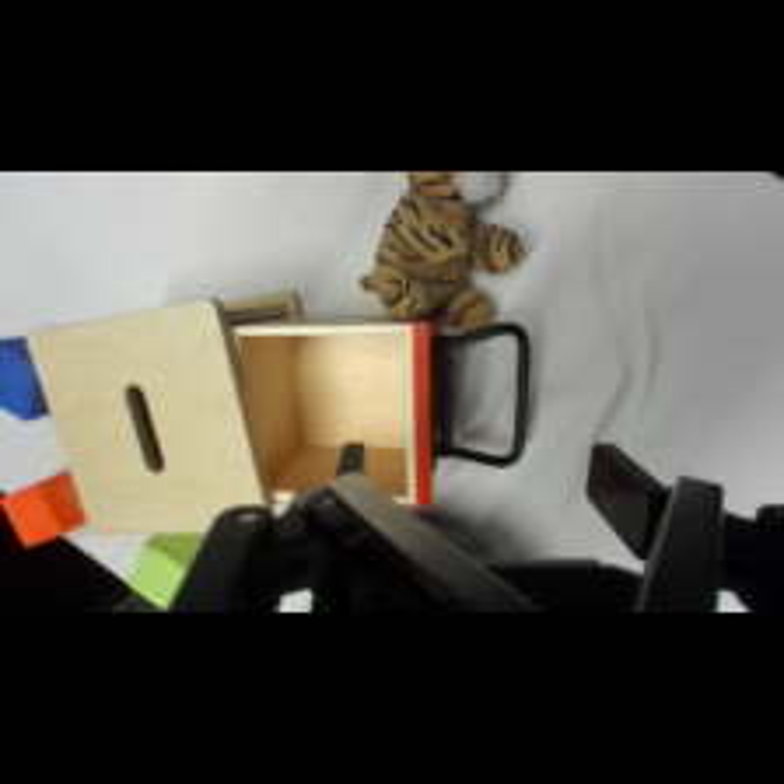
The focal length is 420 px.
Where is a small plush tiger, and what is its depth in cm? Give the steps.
Pixel: (432, 243)
Edges: (393, 220), (504, 272)
Size in the image = √((504 − 393)² + (272 − 220)²) = 123 px
Physical size ≈ 8.2 cm
Distance from the camera = focal length × physical size ÷ size in the image = 420 × 8.2 ÷ 123 = 28.0 cm
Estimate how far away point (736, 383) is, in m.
0.287
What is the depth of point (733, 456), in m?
0.298
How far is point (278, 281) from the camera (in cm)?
35.3
